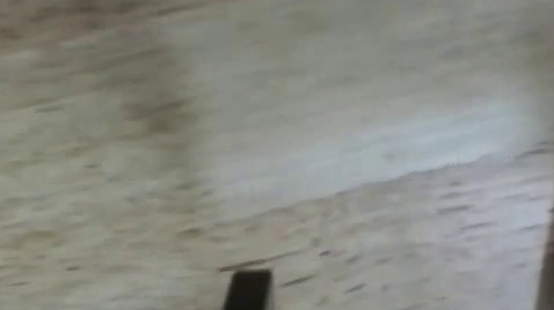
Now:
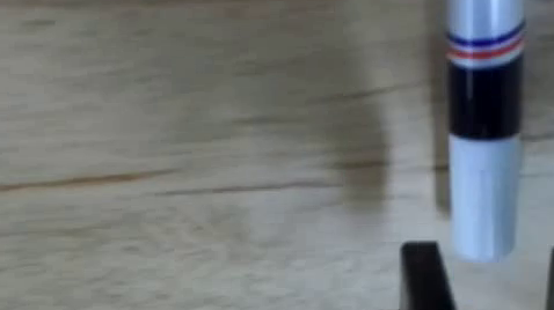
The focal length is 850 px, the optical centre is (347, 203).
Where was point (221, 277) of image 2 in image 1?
out of view
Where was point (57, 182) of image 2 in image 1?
out of view
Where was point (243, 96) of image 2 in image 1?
out of view
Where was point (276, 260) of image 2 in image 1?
out of view
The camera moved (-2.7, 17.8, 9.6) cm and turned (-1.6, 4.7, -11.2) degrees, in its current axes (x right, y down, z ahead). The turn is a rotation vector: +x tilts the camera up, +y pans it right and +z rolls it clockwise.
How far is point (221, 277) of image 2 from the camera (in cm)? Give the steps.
Same point in image 1: out of view, so can't triangulate
Estimated depth ~ 20.0 cm
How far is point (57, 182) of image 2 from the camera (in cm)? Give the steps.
Same point in image 1: out of view, so can't triangulate
Estimated depth ~ 18.6 cm
